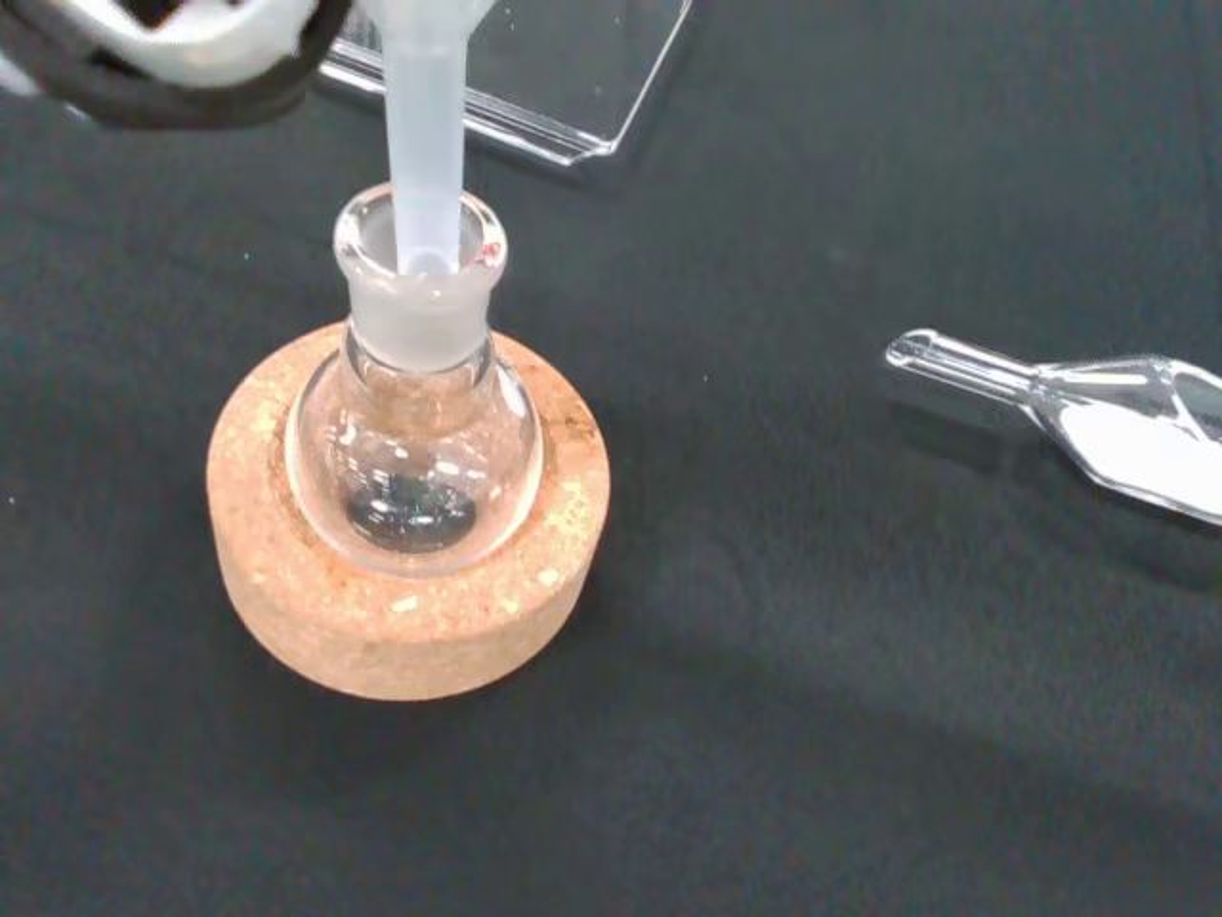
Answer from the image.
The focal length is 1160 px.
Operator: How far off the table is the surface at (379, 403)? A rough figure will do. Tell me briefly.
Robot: Its height is 6 cm.
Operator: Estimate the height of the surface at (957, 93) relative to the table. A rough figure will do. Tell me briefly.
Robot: It's 0 cm up.
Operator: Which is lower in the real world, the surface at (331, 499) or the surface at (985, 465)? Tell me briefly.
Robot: It's the surface at (985, 465).
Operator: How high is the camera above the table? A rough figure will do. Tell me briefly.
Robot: It's 23 cm up.
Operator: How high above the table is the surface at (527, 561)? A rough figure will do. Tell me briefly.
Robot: It's 3 cm up.
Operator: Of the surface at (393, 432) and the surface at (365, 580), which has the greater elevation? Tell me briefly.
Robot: The surface at (393, 432) is higher.
